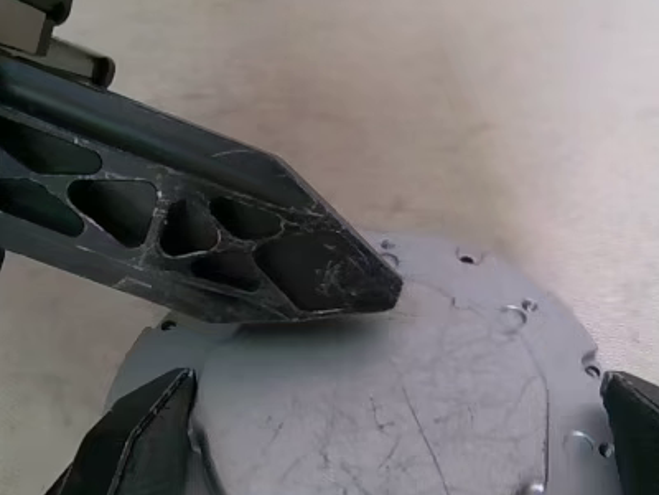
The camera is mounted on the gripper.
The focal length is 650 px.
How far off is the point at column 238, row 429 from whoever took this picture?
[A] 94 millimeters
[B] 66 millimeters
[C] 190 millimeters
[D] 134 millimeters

[A]

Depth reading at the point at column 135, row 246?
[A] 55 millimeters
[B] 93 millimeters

[B]

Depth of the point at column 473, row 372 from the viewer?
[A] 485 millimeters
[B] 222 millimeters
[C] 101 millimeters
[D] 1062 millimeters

[C]

